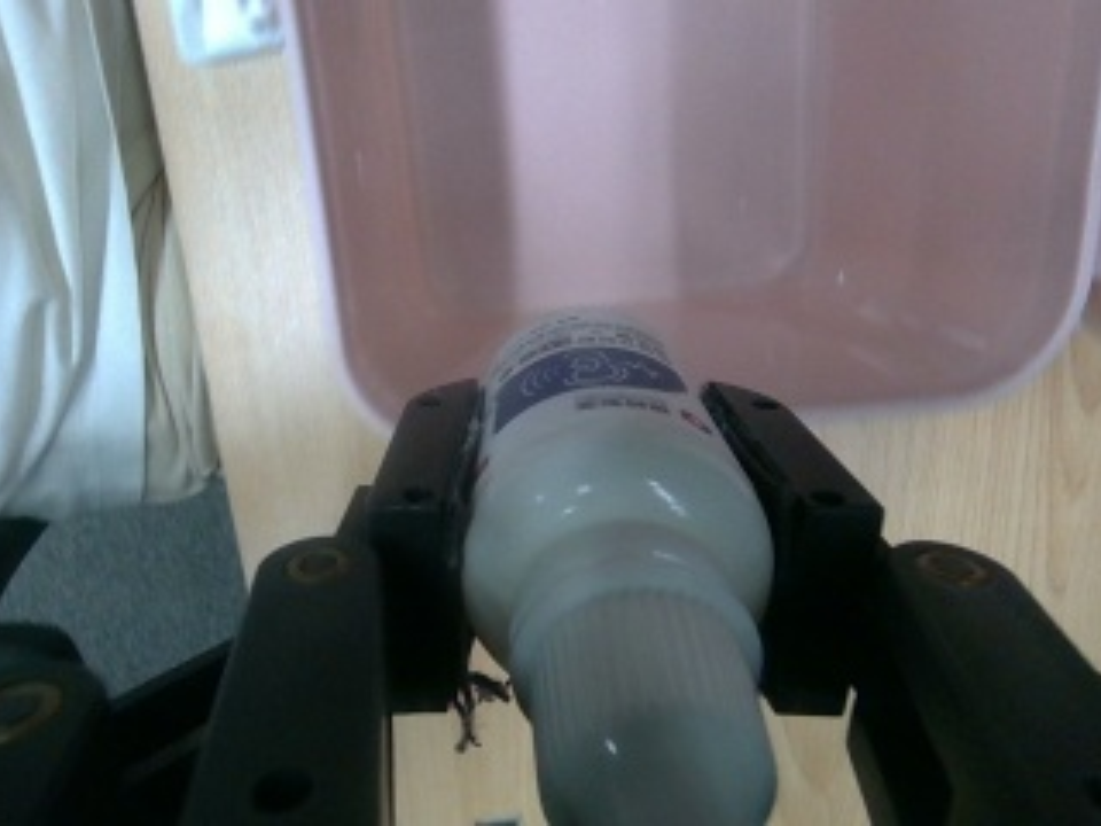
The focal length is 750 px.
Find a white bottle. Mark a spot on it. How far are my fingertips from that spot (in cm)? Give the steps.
Where the fingertips would meet: pixel (574, 456), depth ≈ 11.2 cm
White bottle: pixel (621, 559), depth ≈ 6.7 cm
Forward = object depth − fingertip depth = 6.7 − 11.2 = -4.5 cm
Right of the fingertips ≈ 0.1 cm
Down from the fingertips ≈ 0.7 cm
Straight-line distance = √(forward² + right² + down²) = √((-4.5)² + 0.1² + 0.7²) = 4.6 cm
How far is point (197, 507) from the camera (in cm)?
93.0
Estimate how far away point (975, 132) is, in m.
0.19
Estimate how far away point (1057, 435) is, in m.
0.30
